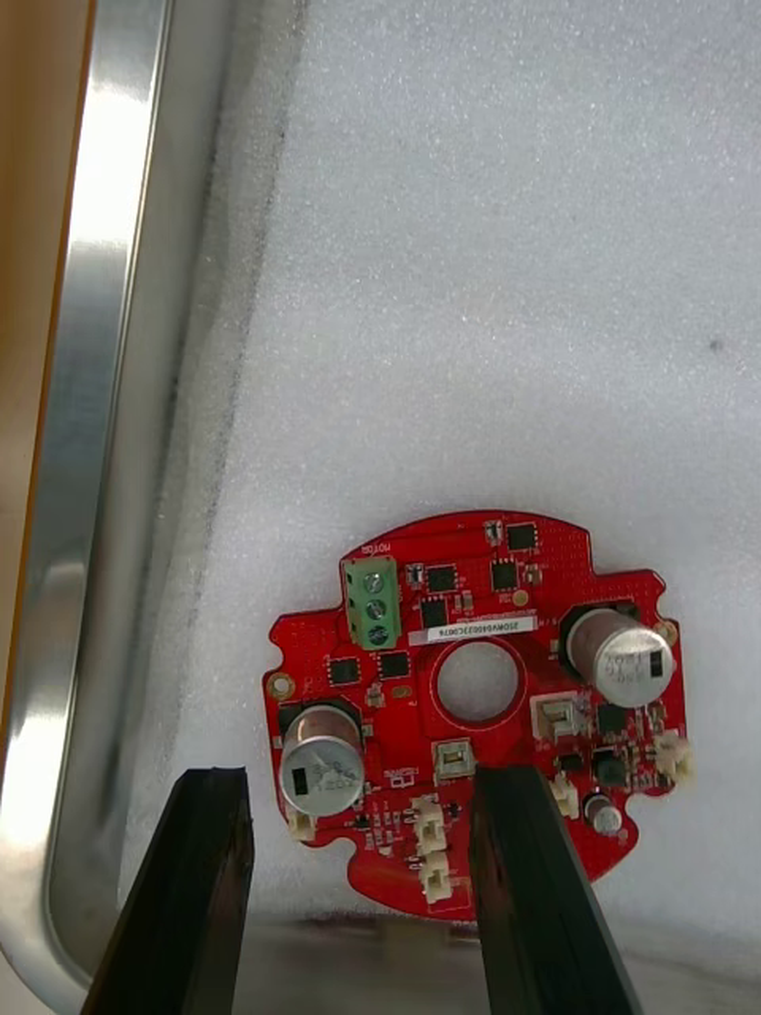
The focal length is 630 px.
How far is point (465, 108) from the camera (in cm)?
11.8
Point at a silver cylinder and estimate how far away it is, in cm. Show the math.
Pixel: (321, 763)
Edge pixels: (281, 762), (362, 762)
Apparent size = 362 - 281 = 81 px
Actual size ≈ 1.6 cm
Depth = focal length * actual size / apparent size = 630 * 1.6 / 81 = 12.4 cm
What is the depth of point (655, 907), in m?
0.158
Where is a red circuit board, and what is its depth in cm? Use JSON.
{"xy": [400, 727], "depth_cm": 13.4}
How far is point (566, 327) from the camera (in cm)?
12.8
